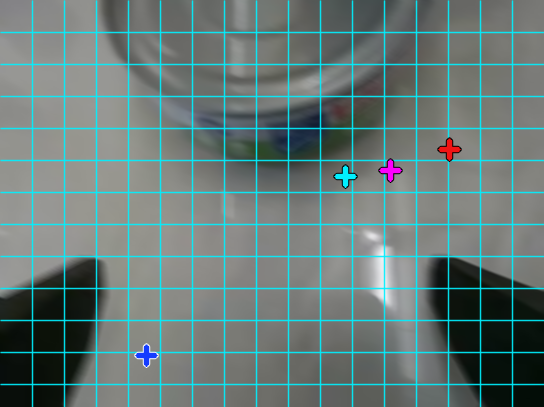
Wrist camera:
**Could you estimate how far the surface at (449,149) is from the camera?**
12.9 cm

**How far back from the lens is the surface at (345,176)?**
12.9 cm

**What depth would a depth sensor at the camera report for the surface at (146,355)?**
12.0 cm

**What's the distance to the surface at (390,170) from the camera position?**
12.8 cm

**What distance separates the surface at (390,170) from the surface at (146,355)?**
8.6 cm

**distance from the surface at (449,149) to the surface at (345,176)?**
2.9 cm

